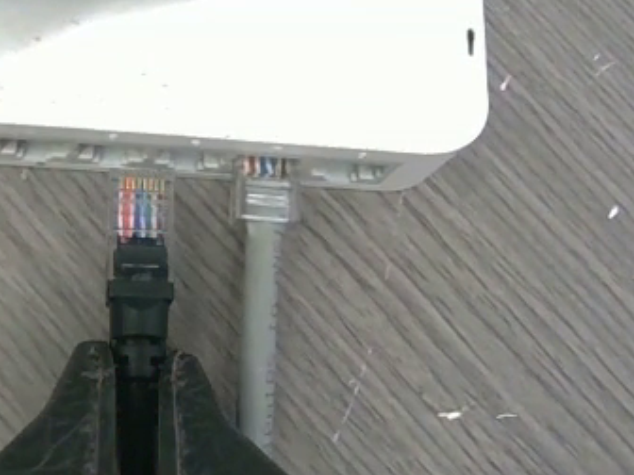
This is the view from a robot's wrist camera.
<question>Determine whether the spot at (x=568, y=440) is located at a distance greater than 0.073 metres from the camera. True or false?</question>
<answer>True.</answer>
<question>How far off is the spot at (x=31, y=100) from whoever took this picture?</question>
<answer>13.2 centimetres.</answer>
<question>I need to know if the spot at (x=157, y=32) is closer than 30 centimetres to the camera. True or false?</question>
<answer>True.</answer>
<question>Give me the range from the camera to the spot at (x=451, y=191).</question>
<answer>17.4 centimetres.</answer>
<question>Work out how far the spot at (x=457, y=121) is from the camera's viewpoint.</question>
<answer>15.1 centimetres.</answer>
